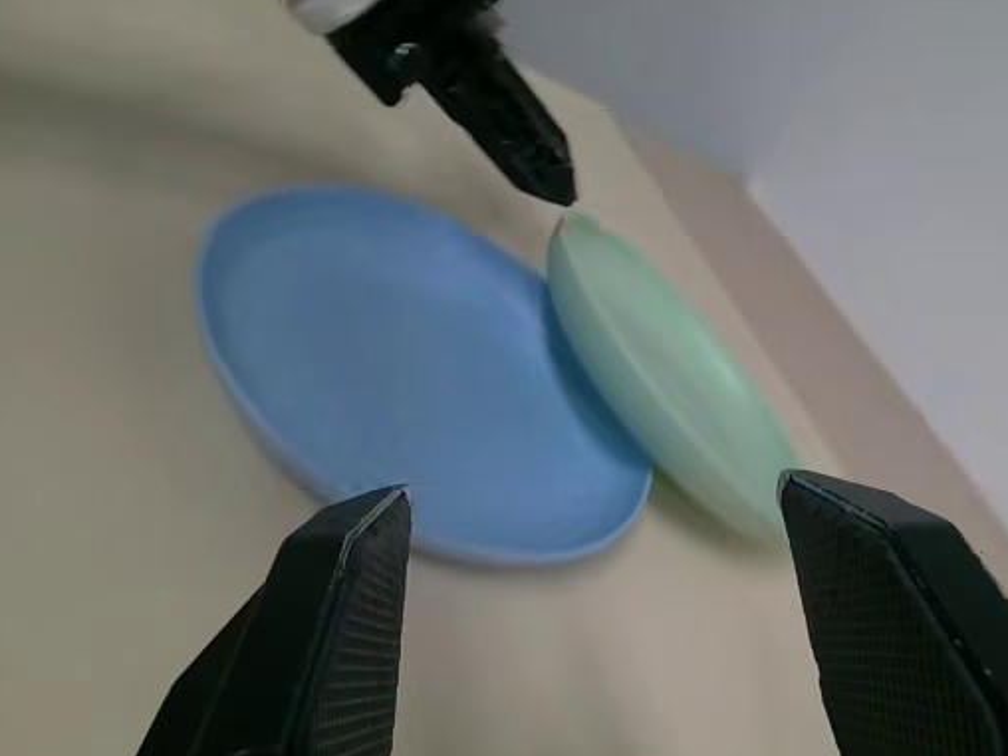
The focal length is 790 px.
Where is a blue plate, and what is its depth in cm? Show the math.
Position in the image: (524, 469)
Opposite edges: (201, 263), (648, 491)
Size in pixels = √((648 - 201)² + (491 - 263)²) = 502 px
True size ≈ 19.3 cm
Depth = focal length · true size / size in pixels = 790 · 19.3 / 502 = 30.4 cm
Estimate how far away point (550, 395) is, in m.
0.355
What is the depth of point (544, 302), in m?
0.384
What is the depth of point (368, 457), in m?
0.263
